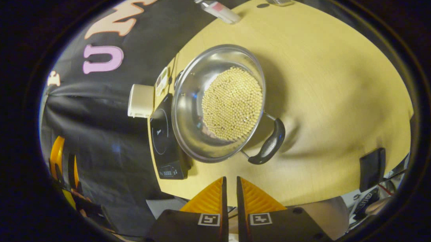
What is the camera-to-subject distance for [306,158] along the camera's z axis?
162mm

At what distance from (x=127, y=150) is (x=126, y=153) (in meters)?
0.031

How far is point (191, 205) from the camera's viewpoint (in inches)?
3.24

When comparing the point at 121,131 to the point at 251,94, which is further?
the point at 121,131

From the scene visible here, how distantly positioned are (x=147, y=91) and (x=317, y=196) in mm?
931

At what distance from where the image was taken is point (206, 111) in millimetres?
336

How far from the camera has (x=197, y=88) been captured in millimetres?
341

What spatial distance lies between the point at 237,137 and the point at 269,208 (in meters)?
0.199

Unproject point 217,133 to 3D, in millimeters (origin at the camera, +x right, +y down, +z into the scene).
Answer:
(4, 35, 304)

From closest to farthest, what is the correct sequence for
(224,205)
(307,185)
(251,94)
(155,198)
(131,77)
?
(224,205), (307,185), (251,94), (131,77), (155,198)

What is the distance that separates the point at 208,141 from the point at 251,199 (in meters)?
0.216

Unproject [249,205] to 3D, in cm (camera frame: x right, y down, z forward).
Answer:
(2.5, 7.7, 7.8)

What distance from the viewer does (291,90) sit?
0.196m

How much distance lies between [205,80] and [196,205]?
12.64 inches

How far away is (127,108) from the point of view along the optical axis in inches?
34.38

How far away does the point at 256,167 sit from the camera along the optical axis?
23.0cm

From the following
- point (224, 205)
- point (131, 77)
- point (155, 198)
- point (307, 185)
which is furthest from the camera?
point (155, 198)

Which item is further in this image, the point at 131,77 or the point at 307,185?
the point at 131,77

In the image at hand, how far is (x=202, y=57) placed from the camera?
0.923 feet

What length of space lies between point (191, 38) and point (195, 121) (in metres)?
0.520

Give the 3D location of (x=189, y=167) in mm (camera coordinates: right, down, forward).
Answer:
(-91, 170, 388)

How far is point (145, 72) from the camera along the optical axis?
2.133 ft

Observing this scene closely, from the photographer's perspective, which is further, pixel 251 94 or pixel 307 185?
pixel 251 94
